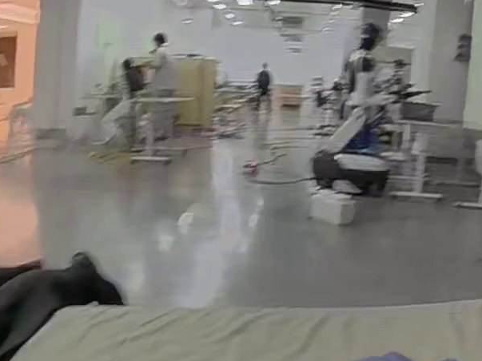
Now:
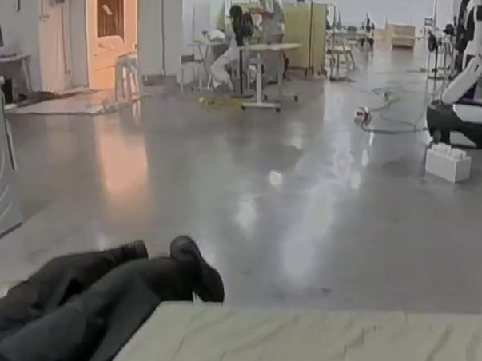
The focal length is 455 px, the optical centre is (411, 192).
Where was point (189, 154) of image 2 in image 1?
[78, 206]
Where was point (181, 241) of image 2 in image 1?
[78, 257]
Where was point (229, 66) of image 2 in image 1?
[120, 121]
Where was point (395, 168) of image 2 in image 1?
[282, 215]
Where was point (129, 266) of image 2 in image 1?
[32, 273]
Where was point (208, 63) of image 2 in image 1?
[99, 117]
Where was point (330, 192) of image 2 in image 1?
[219, 239]
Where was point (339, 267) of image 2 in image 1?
[229, 301]
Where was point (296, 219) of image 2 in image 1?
[186, 261]
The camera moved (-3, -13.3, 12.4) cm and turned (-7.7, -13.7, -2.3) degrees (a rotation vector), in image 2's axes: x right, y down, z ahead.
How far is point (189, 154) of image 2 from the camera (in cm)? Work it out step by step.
Same point in image 1: (78, 206)
Lens distortion: too large to triangulate
Depth by eye ~ 346.4 cm
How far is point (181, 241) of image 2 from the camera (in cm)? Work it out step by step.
Same point in image 1: (78, 257)
Lens distortion: too large to triangulate
Depth by eye ~ 118.8 cm
